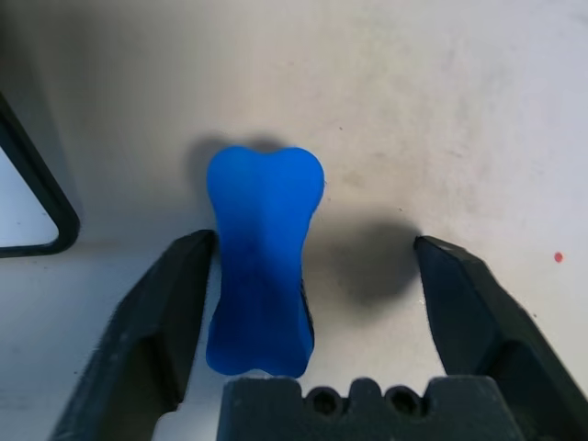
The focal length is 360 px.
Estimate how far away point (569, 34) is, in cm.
12.8
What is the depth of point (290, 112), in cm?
12.8
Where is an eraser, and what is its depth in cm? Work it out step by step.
Pixel: (262, 266)
Opposite edges: (262, 371), (266, 153)
Size in the image = √((266 − 262)² + (371 − 153)²) = 218 px
Actual size ≈ 7.2 cm
Distance = focal length × actual size / size in the image = 360 × 7.2 / 218 = 11.9 cm
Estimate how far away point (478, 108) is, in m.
0.130
